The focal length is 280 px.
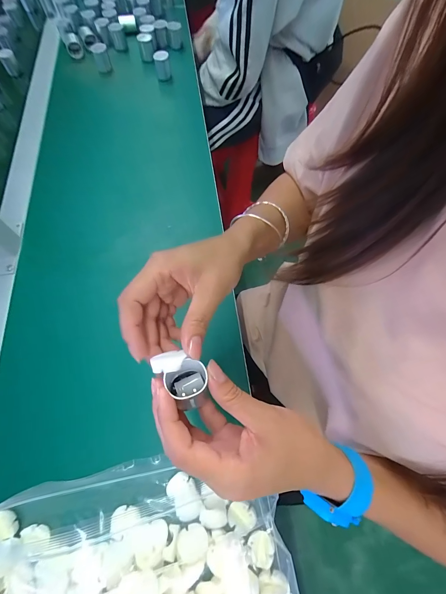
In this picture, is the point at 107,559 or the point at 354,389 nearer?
the point at 354,389

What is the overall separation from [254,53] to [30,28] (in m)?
0.61

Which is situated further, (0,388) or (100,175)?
(100,175)

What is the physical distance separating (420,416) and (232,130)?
0.87m

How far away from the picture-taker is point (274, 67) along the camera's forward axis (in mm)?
724

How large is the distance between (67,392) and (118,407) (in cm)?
7.8

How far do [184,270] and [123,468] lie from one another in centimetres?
21.8

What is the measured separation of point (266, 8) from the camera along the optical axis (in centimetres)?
57.2

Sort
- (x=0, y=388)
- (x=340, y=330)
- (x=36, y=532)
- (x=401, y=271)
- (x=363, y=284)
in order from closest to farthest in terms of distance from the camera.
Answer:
(x=401, y=271) → (x=363, y=284) → (x=340, y=330) → (x=36, y=532) → (x=0, y=388)

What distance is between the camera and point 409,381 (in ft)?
0.62

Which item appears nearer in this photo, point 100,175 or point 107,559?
point 107,559

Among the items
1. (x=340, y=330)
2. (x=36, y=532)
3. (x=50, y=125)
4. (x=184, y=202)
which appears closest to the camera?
(x=340, y=330)

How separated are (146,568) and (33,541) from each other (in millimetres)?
116

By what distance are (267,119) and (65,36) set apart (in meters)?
0.53

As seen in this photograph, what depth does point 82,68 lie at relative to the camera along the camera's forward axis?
595 mm

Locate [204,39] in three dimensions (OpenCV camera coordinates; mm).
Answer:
(-60, -819, 880)

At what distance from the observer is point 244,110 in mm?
794

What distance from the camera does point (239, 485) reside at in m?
0.17

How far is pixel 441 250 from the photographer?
0.16 meters

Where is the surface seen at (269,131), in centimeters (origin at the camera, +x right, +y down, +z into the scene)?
(14.3, -51.0, 85.5)

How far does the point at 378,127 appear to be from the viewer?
0.18m

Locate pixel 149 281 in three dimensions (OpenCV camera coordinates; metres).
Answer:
(-0.053, -0.011, 0.201)

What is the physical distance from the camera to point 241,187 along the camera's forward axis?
1037mm
